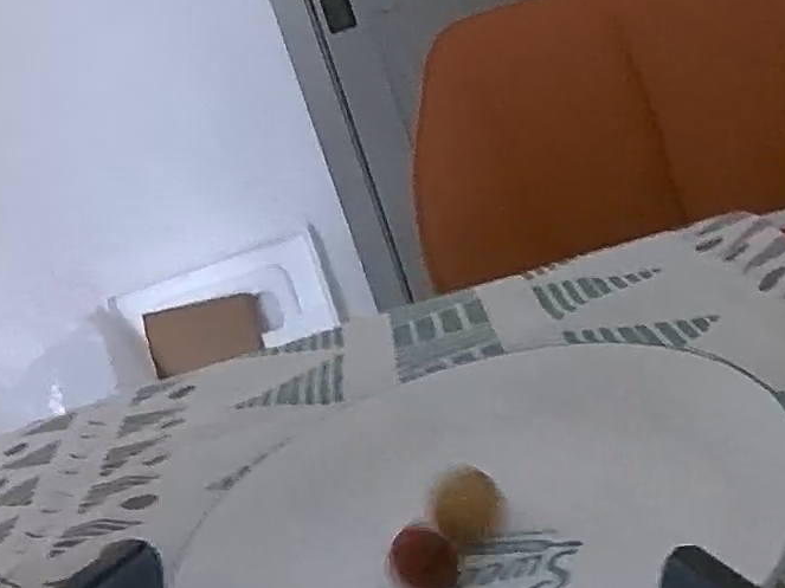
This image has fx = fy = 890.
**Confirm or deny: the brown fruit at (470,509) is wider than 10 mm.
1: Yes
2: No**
1

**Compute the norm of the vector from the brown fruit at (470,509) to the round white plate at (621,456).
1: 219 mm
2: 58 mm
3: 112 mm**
2

